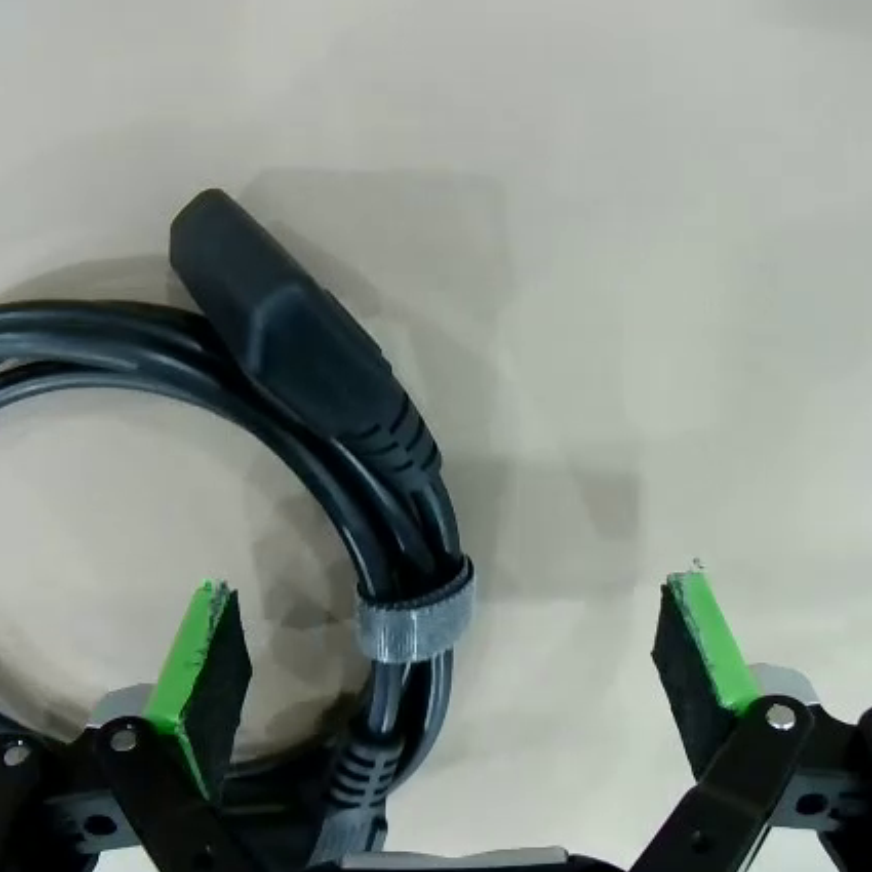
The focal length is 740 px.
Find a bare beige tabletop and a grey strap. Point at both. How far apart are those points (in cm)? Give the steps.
Bare beige tabletop: pixel (782, 208), depth ≈ 13.4 cm
Grey strap: pixel (415, 614), depth ≈ 13.1 cm
Offset across the image ≈ 10.5 cm
Depth offset = 13.4 − 13.1 = 0.3 cm
Distance = √(offset across the image² + depth offset²) = √(10.5² + 0.3²) = 10.5 cm
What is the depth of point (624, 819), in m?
0.192
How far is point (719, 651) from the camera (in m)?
0.112
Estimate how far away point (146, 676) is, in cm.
16.3
